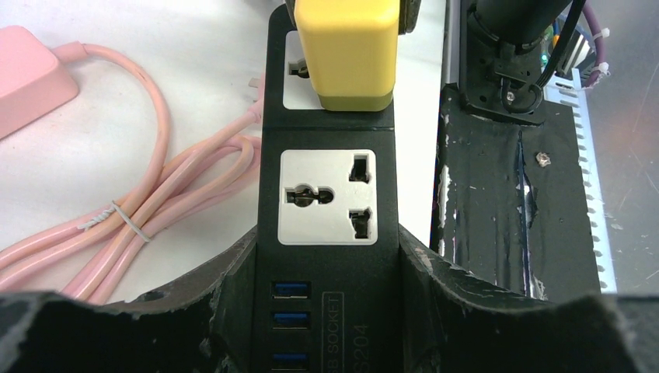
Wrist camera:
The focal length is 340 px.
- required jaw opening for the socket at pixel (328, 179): 3.4 cm
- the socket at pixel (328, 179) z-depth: 11.8 cm
